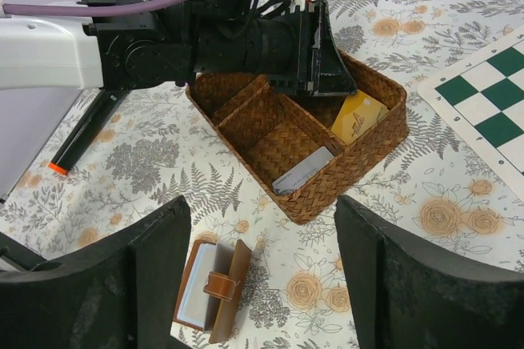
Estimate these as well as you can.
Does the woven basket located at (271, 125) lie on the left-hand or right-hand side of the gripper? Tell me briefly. right
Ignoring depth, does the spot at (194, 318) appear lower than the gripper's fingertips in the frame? Yes.
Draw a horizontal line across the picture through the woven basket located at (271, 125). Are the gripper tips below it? Yes.
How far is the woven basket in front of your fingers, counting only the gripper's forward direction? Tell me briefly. Roughly 0.281 metres ahead of the tips.
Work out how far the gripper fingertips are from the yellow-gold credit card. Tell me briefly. approx 0.321 metres
